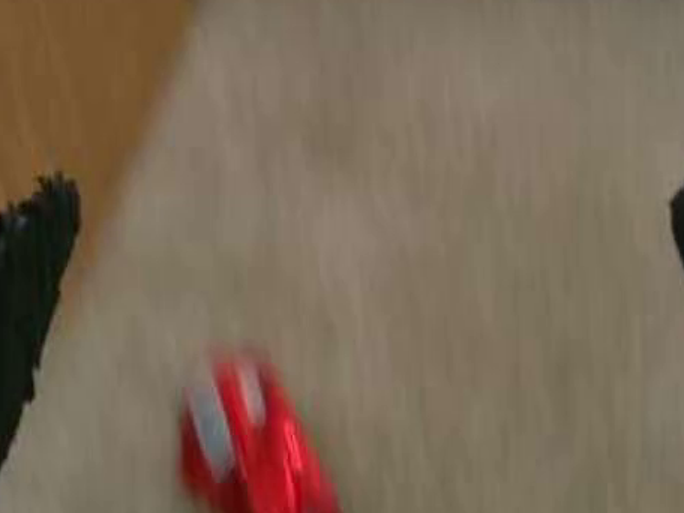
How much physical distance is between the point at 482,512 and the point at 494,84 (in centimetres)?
29.9

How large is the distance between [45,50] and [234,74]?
0.639ft

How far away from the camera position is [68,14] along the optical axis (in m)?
0.506

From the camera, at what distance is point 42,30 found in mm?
476

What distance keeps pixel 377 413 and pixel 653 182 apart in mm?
255

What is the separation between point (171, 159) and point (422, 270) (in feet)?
0.719

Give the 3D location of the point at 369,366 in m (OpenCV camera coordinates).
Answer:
(0.017, 0.052, 0.464)

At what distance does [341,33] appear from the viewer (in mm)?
667

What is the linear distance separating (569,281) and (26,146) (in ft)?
1.199

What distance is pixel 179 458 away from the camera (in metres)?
0.433

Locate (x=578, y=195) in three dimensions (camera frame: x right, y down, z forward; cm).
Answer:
(17.2, -3.4, 53.8)

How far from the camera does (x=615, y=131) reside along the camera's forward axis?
1.888ft

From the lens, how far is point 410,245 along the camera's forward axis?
1.703ft

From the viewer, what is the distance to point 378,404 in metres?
0.449

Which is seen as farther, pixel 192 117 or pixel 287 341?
pixel 192 117

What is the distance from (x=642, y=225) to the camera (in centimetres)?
51.8

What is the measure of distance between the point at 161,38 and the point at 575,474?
0.442 m

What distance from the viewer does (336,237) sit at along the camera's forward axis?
52.7 cm

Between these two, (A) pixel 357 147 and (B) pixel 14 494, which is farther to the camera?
(A) pixel 357 147

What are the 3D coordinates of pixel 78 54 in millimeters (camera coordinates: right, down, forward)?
(-193, -111, 522)

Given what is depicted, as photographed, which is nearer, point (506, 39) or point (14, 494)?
point (14, 494)
